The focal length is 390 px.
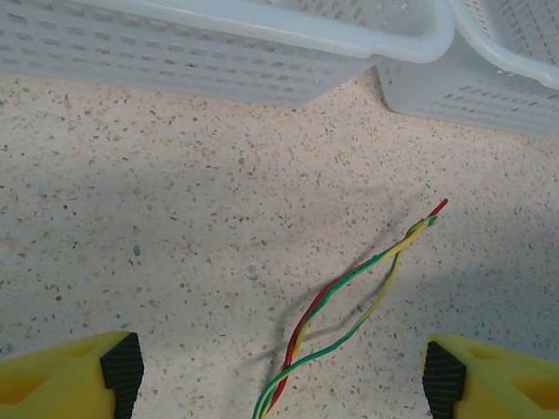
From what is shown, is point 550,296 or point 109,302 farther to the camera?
point 550,296

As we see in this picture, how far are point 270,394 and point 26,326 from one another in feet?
0.39

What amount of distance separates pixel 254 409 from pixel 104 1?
0.19 m

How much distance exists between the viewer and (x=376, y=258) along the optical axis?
0.25 metres

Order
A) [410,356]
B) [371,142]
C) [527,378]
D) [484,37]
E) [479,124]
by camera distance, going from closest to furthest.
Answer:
[527,378] < [484,37] < [410,356] < [371,142] < [479,124]

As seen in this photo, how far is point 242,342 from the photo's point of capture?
201mm

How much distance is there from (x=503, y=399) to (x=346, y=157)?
8.99 inches

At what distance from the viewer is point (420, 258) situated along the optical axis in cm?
27.2

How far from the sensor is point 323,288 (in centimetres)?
23.2

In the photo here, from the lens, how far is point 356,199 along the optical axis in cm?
26.9

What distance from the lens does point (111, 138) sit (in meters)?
0.21

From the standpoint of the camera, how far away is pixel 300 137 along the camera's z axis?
26.8 cm

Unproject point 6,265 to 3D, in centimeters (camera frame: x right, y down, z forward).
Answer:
(-12.5, 2.6, 17.1)

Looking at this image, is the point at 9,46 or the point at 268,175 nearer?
the point at 9,46

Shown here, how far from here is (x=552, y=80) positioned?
0.725 feet

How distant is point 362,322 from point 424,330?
0.159 feet

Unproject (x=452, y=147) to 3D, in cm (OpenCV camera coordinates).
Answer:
(14.9, -5.4, 33.3)

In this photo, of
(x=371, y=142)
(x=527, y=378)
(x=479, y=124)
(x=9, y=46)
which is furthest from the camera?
(x=479, y=124)

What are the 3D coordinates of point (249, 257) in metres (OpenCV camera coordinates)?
(-0.017, 0.028, 0.221)

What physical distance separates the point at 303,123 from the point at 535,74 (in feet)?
0.46

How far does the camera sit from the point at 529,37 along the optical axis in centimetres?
40.1

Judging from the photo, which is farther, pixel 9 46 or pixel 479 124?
pixel 479 124

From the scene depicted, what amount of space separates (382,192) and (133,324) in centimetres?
18.7
